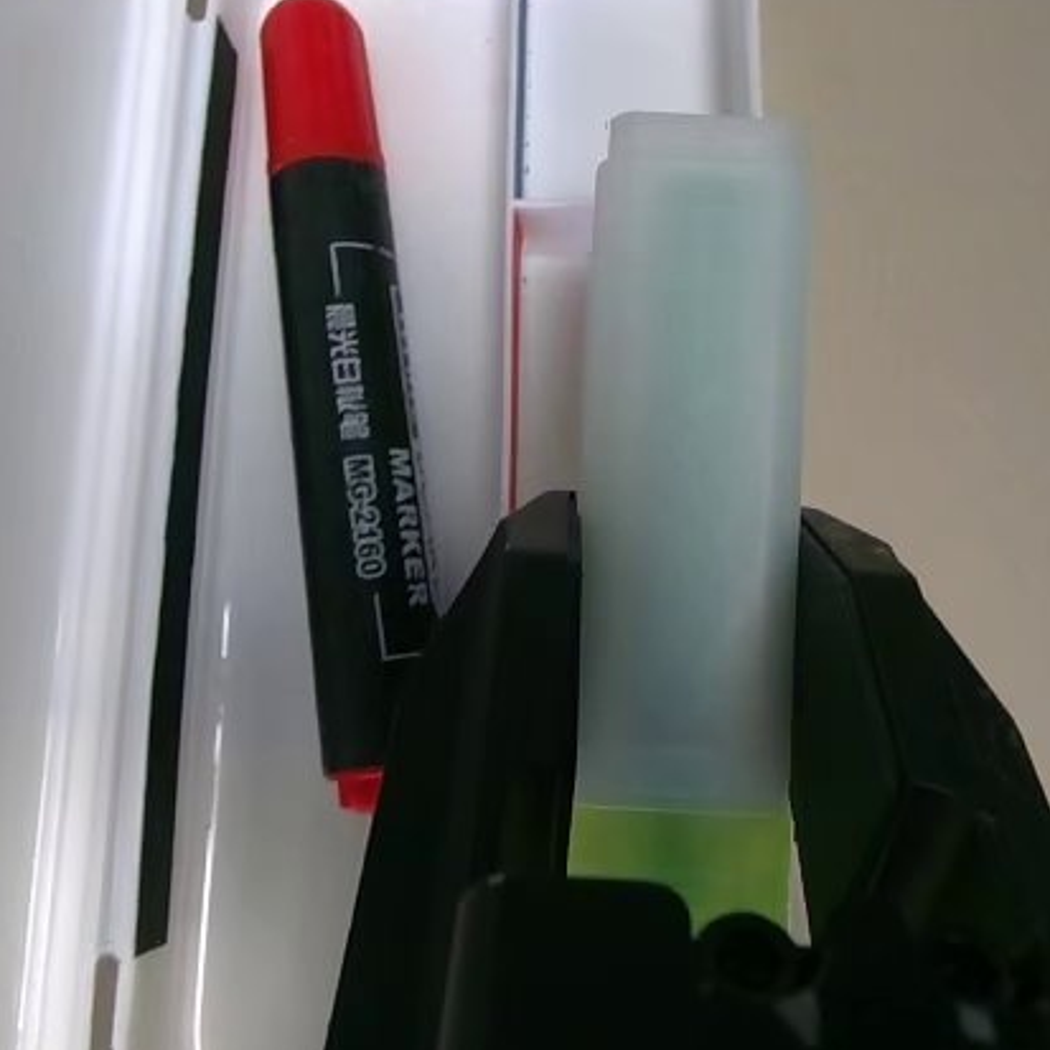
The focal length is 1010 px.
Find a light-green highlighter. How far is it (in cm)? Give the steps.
Location: (685, 471)
Opposite edges: (580, 518), (798, 523)
Span in pixels = √((798 - 580)² + (523 - 518)²) = 218 px
Actual span ≈ 2.3 cm
Distance from the camera = focal length · actual span / span in pixels = 1010 · 2.3 / 218 = 10.7 cm
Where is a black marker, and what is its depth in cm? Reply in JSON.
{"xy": [359, 499], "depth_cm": 13.6}
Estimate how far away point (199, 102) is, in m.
0.153
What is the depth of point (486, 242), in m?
0.157
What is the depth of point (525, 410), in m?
0.150
